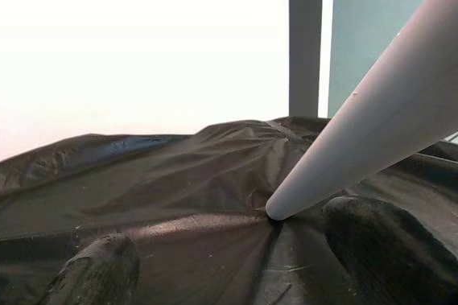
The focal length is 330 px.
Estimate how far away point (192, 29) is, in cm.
52.4
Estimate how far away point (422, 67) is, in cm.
9.2
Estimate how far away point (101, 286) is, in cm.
7.2
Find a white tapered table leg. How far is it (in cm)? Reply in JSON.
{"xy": [361, 121], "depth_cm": 10.6}
